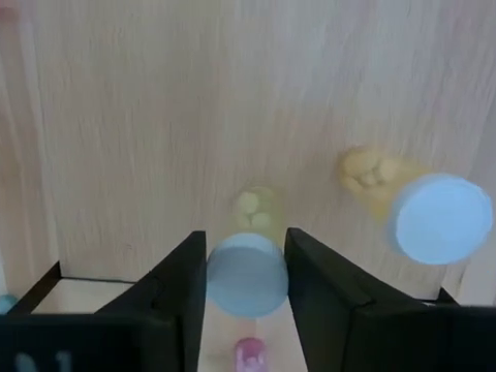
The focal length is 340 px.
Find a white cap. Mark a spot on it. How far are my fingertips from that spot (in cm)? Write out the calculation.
Where the fingertips would meet: pixel (240, 245), depth ≈ 10.9 cm
White cap: pixel (440, 217), depth ≈ 9.5 cm
Ahead = object depth − fingertip depth = 9.5 − 10.9 = -1.4 cm
Right of the fingertips ≈ 5.6 cm
Down from the fingertips ≈ -1.0 cm
Distance = √(ahead² + right² + down²) = √((-1.4)² + 5.6² + (-1.0)²) = 5.9 cm
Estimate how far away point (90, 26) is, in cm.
14.3
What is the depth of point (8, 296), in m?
0.239
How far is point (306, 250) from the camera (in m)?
0.087
